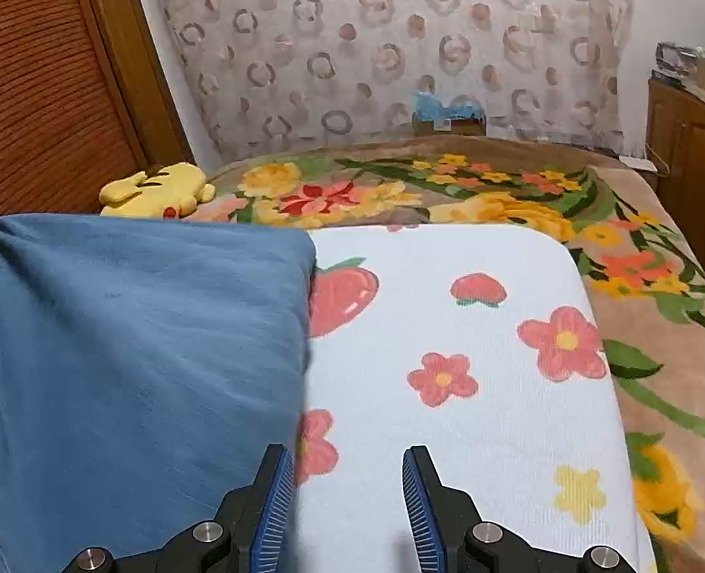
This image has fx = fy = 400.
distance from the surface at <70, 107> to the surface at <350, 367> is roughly 1198 mm
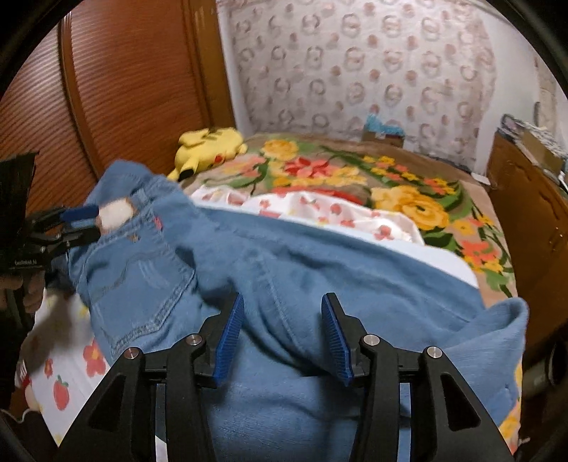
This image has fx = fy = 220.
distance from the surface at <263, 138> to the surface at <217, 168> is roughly 450 mm
